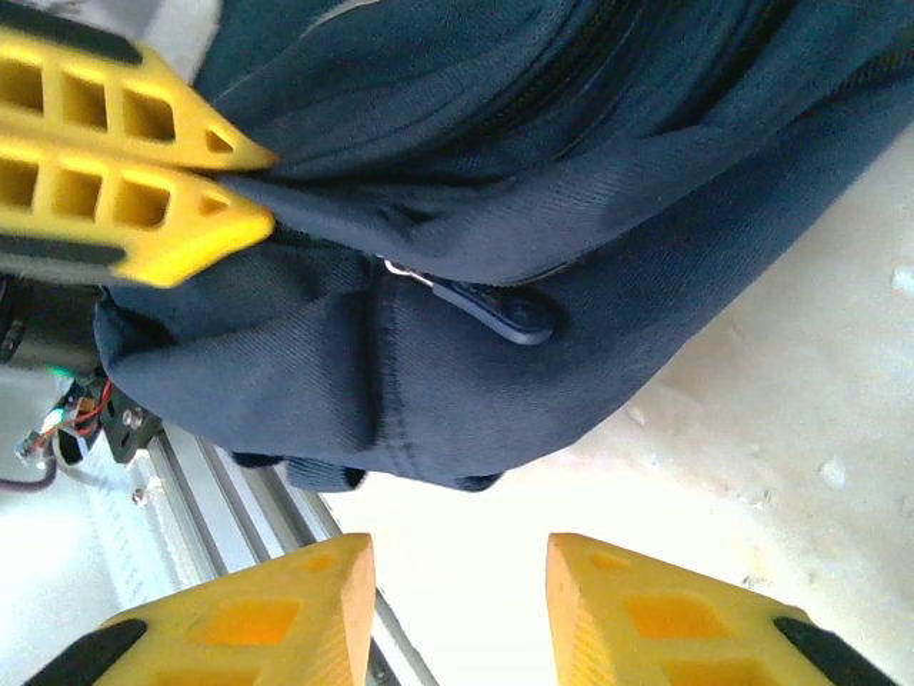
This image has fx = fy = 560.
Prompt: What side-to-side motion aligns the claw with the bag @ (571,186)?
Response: right by 2.2 cm

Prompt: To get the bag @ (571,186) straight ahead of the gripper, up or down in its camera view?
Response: up

